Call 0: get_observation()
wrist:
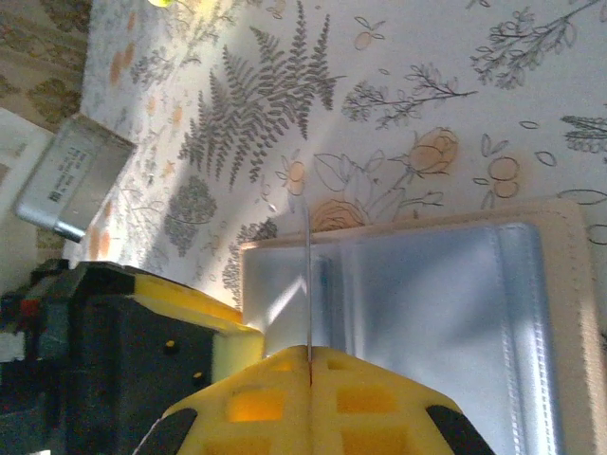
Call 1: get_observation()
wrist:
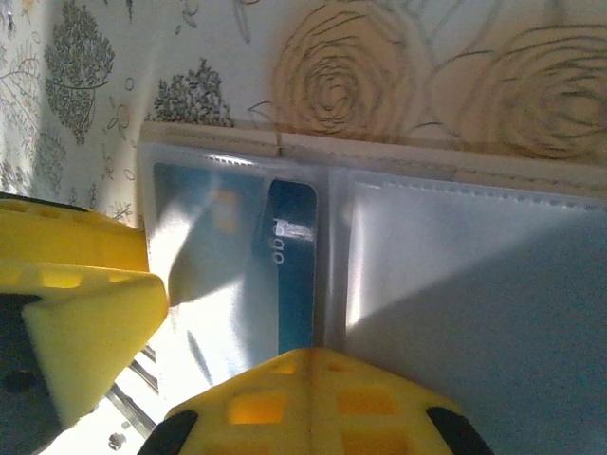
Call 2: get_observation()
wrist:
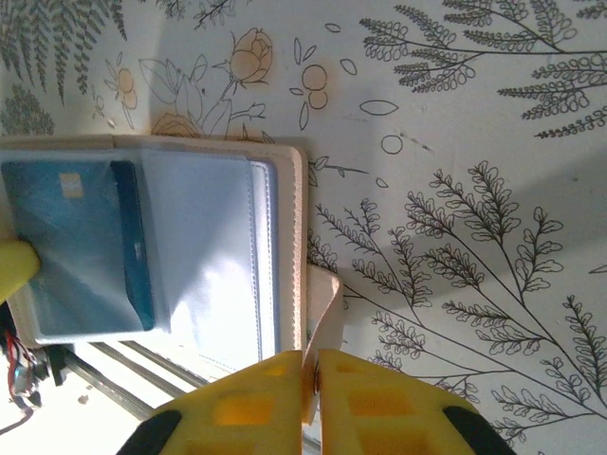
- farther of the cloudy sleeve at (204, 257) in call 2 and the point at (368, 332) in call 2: the cloudy sleeve at (204, 257) in call 2
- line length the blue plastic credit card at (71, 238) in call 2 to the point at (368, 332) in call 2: 5.4 inches
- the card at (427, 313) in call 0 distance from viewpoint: 4.9 inches
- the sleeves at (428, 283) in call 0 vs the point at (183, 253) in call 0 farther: the point at (183, 253) in call 0
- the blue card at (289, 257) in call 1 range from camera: 3.7 inches
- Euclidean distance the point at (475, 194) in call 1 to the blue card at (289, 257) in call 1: 1.9 inches
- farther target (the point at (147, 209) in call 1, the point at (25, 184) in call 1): the point at (25, 184) in call 1
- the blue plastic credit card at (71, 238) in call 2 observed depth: 6.5 inches
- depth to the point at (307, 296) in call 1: 3.7 inches
